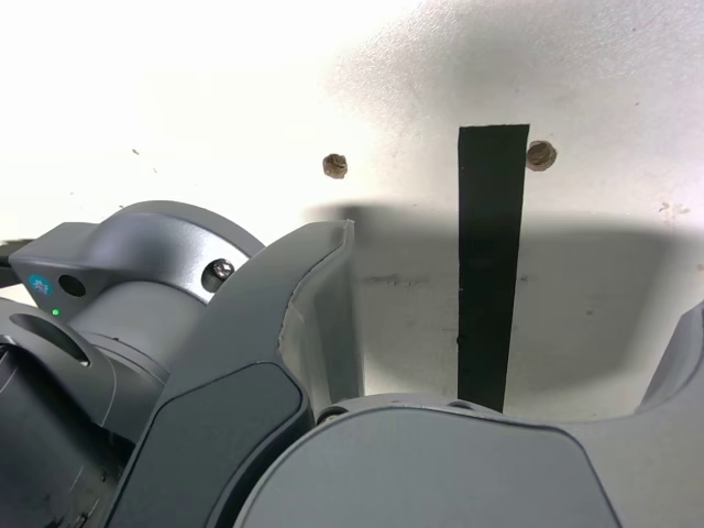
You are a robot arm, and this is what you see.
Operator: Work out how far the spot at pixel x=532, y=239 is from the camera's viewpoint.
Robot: About 14.4 centimetres.
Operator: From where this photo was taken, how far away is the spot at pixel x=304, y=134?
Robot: Roughly 14.2 centimetres from the viewpoint.
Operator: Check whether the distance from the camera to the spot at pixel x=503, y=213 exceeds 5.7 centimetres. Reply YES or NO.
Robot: YES
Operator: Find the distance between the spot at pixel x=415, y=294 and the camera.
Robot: Its depth is about 16.8 centimetres.
